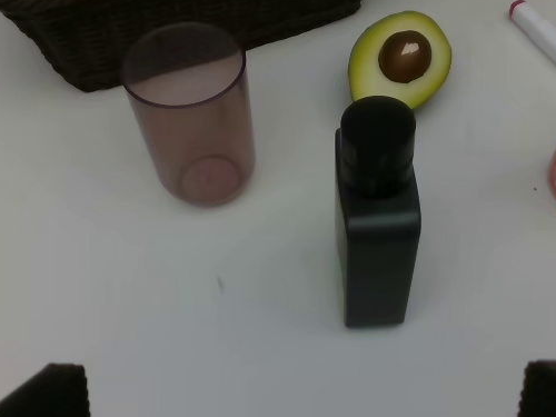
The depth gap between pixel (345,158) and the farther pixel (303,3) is 219 millimeters.
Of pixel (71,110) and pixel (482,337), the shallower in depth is pixel (482,337).
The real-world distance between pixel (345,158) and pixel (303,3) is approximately 256 millimeters.
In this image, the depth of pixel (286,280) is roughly 400 millimeters.
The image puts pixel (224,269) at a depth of 406 millimeters.
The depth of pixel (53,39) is 445 millimeters.
